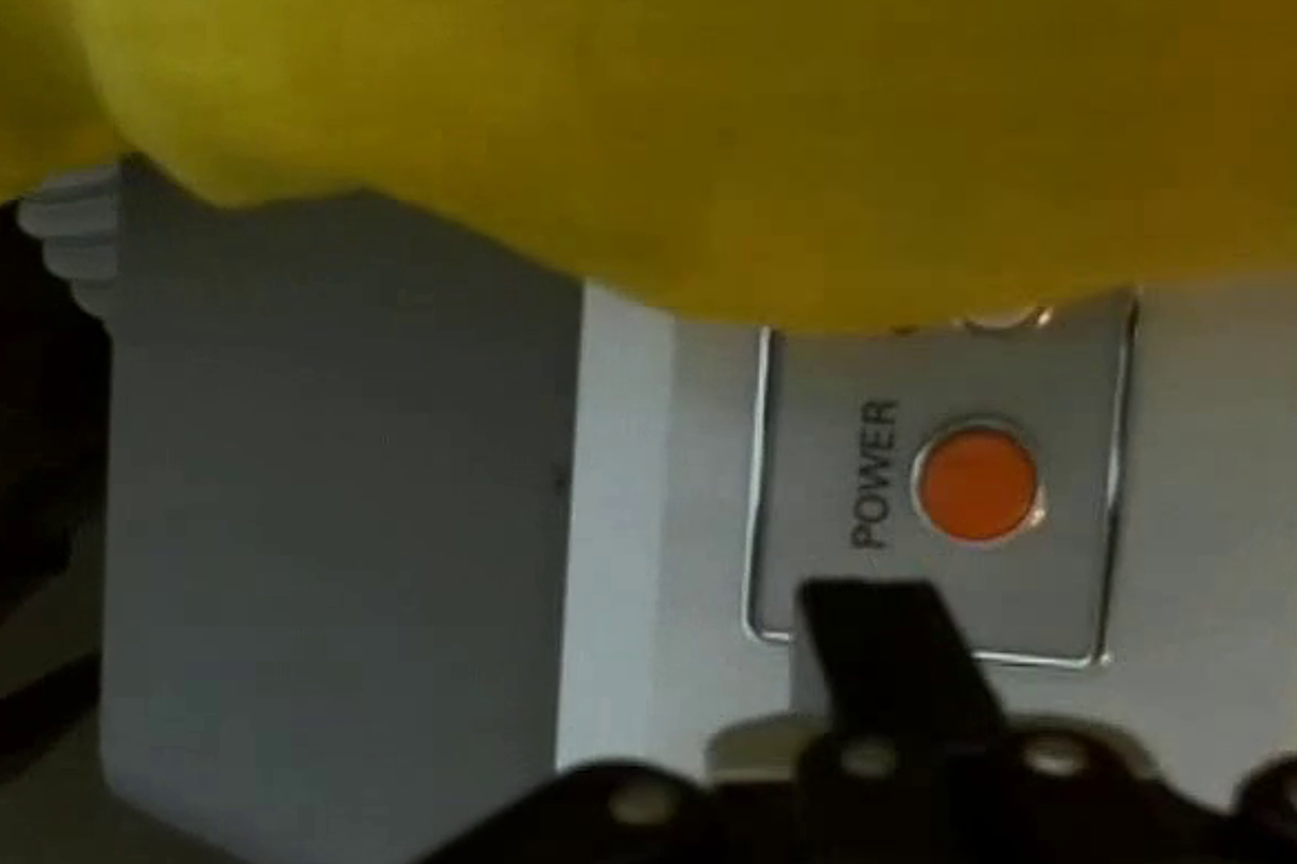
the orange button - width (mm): 16
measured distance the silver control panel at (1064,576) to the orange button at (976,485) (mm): 17
